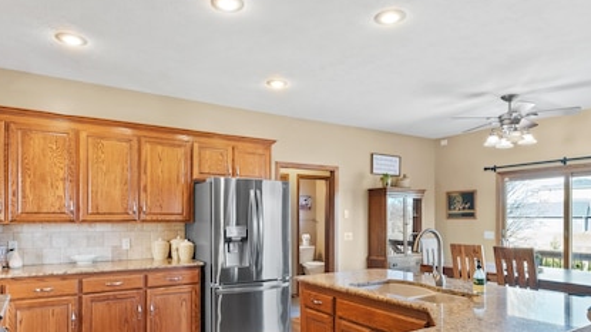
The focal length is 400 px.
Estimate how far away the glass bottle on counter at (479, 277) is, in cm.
236.5
